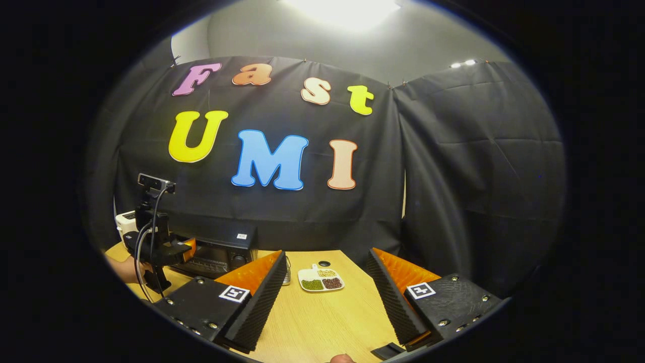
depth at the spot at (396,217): 95 centimetres
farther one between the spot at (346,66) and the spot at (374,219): the spot at (346,66)
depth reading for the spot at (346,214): 87 centimetres
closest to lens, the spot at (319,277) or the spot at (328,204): the spot at (319,277)
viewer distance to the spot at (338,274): 52 centimetres
